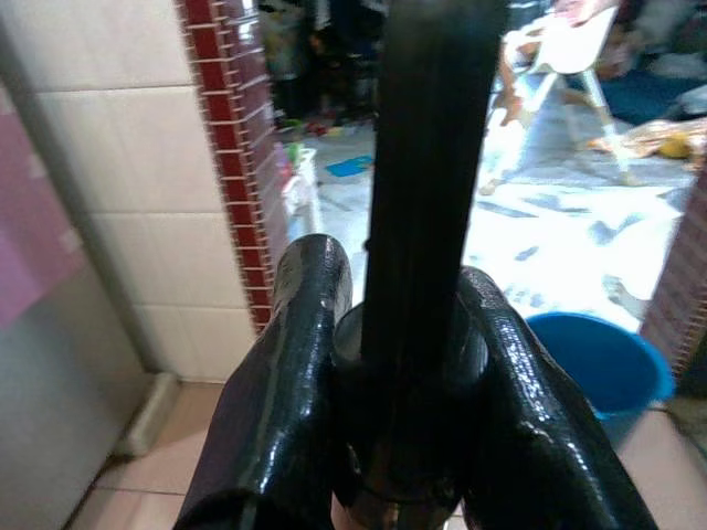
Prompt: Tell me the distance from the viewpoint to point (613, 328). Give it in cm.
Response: Roughly 83.9 cm

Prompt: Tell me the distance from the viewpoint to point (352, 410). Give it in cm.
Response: Roughly 6.2 cm

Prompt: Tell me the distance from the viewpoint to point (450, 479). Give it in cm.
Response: Roughly 6.6 cm

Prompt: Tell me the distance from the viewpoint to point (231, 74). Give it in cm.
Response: Roughly 67.2 cm

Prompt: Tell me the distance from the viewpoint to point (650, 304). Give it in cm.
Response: Roughly 103.7 cm

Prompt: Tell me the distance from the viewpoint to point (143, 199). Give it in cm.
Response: Roughly 81.9 cm

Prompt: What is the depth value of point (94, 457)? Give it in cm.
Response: Roughly 82.3 cm

